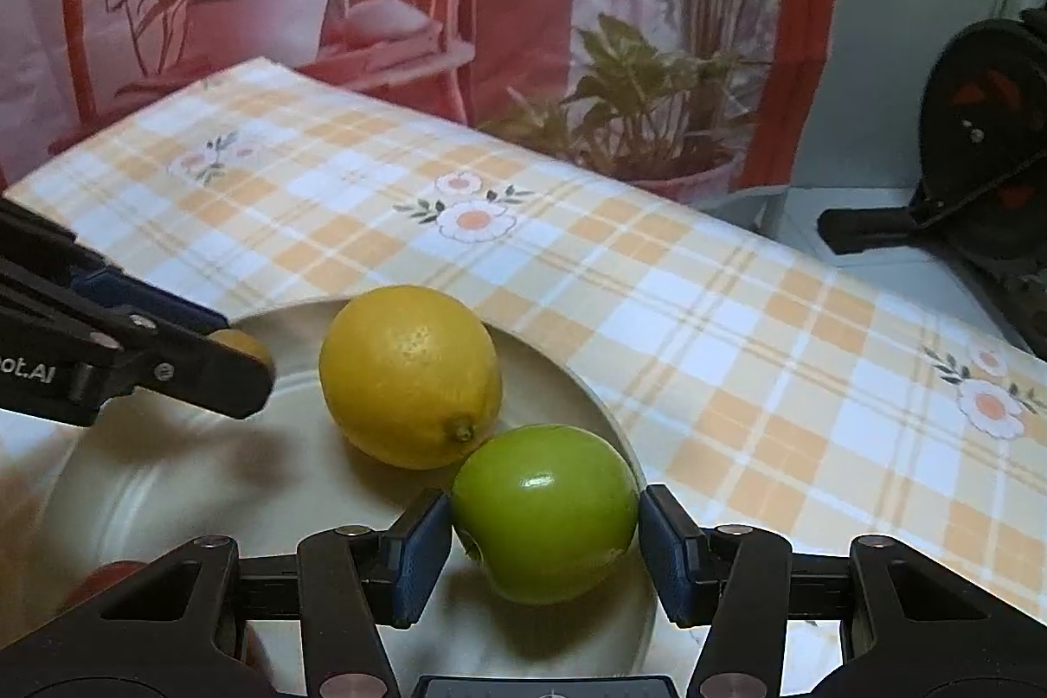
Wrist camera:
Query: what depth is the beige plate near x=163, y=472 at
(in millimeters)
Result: Around 200 mm.
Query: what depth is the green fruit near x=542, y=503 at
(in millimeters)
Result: Around 129 mm.
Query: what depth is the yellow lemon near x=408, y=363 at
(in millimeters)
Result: Around 179 mm.
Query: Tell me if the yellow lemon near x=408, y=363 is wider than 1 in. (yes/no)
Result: Yes.
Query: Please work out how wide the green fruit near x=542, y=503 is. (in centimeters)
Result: Around 3.9 cm.
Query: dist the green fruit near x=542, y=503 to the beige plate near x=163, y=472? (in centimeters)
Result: Around 15.5 cm.
